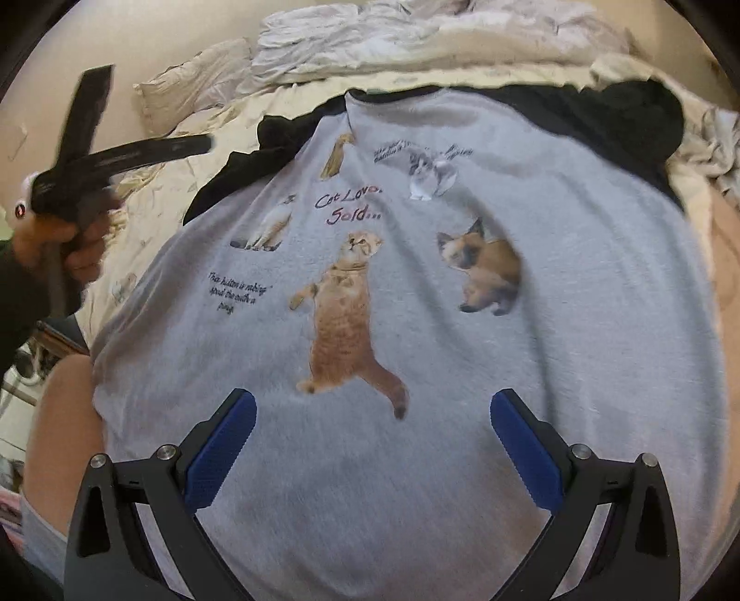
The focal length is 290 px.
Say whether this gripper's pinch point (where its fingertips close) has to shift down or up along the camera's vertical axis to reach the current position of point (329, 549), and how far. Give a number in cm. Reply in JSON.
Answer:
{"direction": "down", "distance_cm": 7.6}

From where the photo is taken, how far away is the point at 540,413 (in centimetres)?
10.4

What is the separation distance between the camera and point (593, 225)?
0.458ft

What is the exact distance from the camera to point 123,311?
0.196m

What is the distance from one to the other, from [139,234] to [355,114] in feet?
1.463

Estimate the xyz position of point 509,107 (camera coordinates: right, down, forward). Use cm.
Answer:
(15.4, -22.4, 22.9)

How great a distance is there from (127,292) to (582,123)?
0.597m

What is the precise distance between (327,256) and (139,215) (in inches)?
23.27

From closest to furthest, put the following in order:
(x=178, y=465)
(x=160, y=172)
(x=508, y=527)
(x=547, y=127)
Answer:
1. (x=178, y=465)
2. (x=508, y=527)
3. (x=547, y=127)
4. (x=160, y=172)

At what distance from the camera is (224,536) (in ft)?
0.365

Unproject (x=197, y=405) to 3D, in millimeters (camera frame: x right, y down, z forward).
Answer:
(-118, 65, 162)

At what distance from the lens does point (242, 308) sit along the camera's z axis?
0.192 meters

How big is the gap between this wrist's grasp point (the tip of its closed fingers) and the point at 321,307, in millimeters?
68

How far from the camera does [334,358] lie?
156 mm

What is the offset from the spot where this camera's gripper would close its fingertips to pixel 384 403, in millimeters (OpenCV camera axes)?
(6, 9, 6)

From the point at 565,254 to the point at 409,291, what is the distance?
3.96 inches

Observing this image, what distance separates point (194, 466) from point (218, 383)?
0.395ft

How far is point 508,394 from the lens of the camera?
0.097m

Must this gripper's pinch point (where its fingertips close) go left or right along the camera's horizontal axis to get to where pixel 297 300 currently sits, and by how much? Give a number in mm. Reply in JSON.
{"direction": "left", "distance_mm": 49}

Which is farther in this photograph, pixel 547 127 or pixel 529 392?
pixel 547 127

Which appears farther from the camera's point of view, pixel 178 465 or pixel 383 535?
pixel 383 535

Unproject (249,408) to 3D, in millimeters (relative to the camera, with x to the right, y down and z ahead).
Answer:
(-50, 40, 105)

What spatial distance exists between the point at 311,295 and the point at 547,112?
301mm

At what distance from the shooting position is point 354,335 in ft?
0.522

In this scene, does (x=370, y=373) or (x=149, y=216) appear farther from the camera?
(x=149, y=216)

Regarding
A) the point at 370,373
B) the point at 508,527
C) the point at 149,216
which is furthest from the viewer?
the point at 149,216

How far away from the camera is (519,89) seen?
23.9 cm
